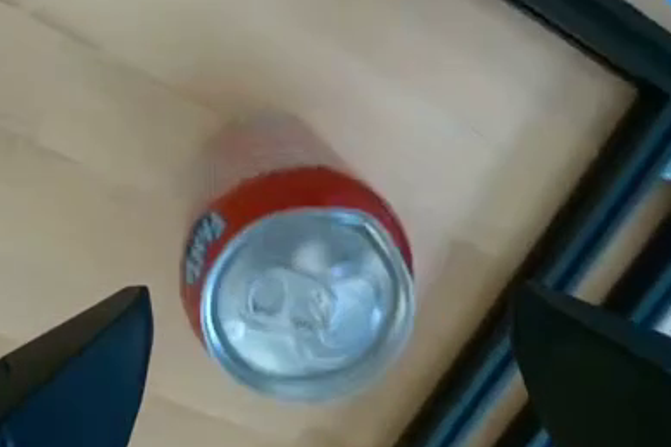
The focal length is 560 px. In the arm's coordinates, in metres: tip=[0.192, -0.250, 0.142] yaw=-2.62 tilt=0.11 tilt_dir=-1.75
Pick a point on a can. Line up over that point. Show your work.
Can: at (297, 266)
Spot straight below the gripper: (308, 268)
Error right in the image ≈ -0.003 m
Error up in the image ≈ 0.001 m
Image right, in the arm's axes = (cos(yaw), sin(yaw)) = (cos(-2.62), sin(-2.62)) = (-0.867, -0.498)
Image up, in the arm's axes = (-sin(yaw), cos(yaw)) = (0.498, -0.867)
Move = error right · image right + error up · image up = -0.003 · (-0.867, -0.498) + 0.001 · (0.498, -0.867) = (0.003, 0.001) m
Target = tip + move = (0.192, -0.250) + (0.003, 0.001) = (0.195, -0.249) m
Length of the move = √(0.003² + 0.001²) = 0.003 m
Lined up to begin with (within 0.02 m)? 0.003 < 0.02, so yes
